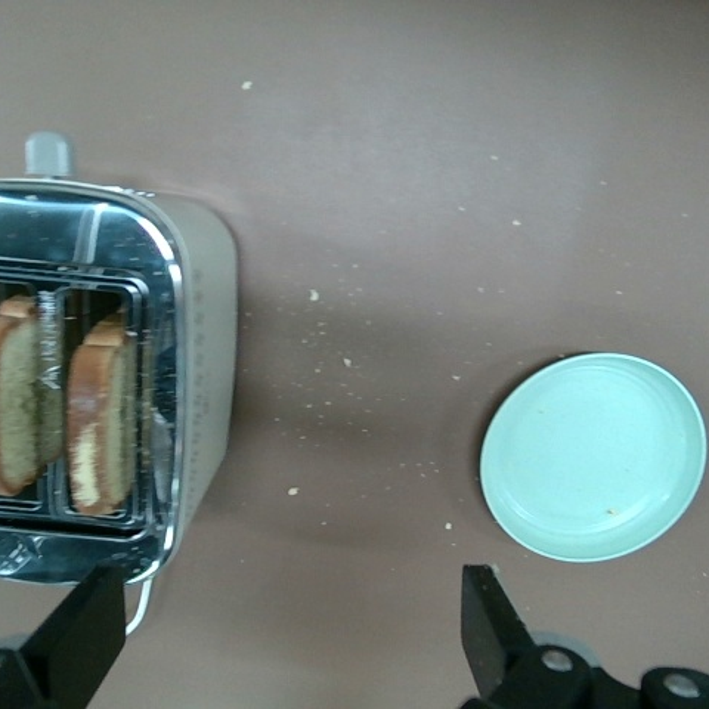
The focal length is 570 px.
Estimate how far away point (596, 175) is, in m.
0.47
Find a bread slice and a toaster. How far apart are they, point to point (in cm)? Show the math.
Bread slice: pixel (101, 384), depth ≈ 28.8 cm
Toaster: pixel (92, 251), depth ≈ 30.8 cm
Gap across the image ≈ 7.2 cm
Depth gap = 30.8 − 28.8 = 2.0 cm
Distance = √(gap across the image² + depth gap²) = √(7.2² + 2.0²) = 7.5 cm
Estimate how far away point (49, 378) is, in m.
0.33
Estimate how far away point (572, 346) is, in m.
0.50
